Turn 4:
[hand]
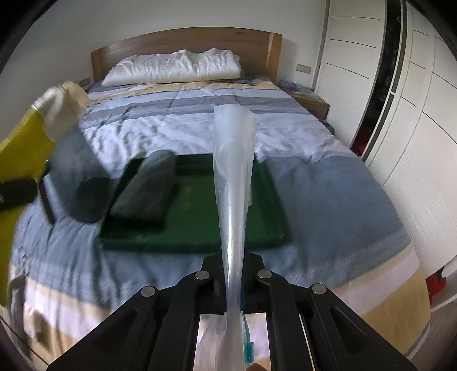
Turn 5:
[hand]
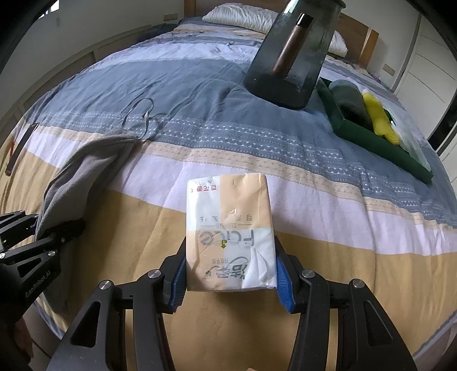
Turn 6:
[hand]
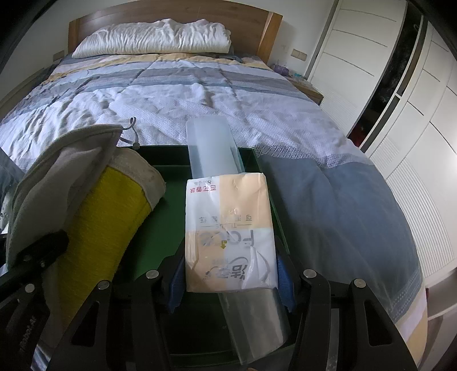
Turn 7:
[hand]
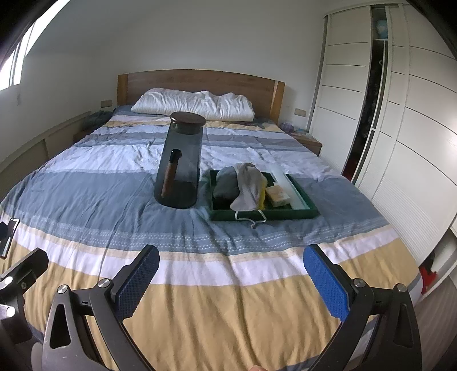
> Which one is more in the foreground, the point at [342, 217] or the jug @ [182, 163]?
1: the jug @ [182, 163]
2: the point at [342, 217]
1: the jug @ [182, 163]
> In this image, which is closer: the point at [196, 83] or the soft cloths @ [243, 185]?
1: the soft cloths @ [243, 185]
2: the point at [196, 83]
1: the soft cloths @ [243, 185]
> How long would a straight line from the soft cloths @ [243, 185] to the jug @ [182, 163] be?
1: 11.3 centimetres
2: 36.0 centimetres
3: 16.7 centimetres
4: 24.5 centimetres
3: 16.7 centimetres
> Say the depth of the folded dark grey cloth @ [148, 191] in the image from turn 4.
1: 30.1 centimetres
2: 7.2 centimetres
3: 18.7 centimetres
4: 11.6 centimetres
1: 30.1 centimetres
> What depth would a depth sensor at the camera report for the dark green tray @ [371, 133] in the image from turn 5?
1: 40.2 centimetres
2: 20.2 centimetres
2: 20.2 centimetres
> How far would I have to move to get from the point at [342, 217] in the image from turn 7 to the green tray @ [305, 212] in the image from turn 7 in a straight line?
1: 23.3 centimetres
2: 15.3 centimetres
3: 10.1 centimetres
2: 15.3 centimetres
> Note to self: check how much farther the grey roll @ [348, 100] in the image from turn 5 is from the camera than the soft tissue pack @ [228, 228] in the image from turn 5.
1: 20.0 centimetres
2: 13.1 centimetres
2: 13.1 centimetres
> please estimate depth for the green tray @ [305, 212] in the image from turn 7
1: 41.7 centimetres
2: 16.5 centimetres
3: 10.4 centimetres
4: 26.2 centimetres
1: 41.7 centimetres
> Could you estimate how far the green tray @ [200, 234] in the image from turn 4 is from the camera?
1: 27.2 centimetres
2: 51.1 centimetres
1: 27.2 centimetres
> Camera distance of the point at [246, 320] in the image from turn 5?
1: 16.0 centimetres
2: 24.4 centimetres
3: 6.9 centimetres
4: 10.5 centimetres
4: 10.5 centimetres
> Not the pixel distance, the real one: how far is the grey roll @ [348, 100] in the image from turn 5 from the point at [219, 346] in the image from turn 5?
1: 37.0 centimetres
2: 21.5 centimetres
1: 37.0 centimetres
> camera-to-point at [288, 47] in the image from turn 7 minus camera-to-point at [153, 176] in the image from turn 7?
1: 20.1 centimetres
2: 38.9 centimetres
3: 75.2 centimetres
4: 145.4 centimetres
3: 75.2 centimetres
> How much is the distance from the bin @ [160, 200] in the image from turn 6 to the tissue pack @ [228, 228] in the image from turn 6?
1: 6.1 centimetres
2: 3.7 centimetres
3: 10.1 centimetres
3: 10.1 centimetres
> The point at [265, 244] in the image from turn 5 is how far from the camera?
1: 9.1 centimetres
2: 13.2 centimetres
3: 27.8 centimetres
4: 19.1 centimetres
1: 9.1 centimetres
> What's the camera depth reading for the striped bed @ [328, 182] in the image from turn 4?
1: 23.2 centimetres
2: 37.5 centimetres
2: 37.5 centimetres
